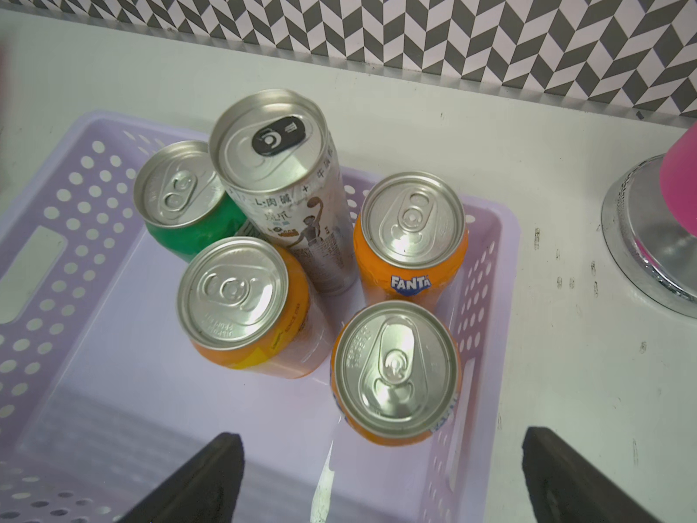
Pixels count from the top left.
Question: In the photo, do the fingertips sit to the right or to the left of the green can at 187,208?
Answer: Right

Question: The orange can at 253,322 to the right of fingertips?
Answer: No

